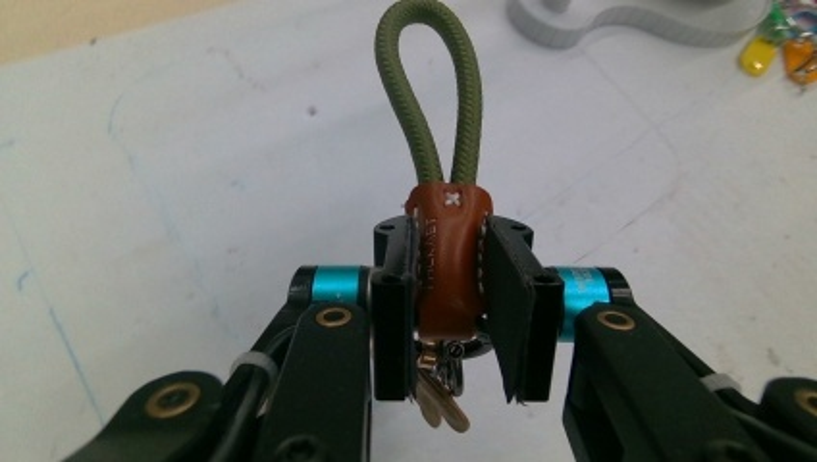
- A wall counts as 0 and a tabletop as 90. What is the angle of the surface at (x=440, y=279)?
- 69 degrees
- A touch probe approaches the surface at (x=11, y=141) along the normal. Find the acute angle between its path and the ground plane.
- 90 degrees
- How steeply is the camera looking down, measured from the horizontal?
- 65 degrees
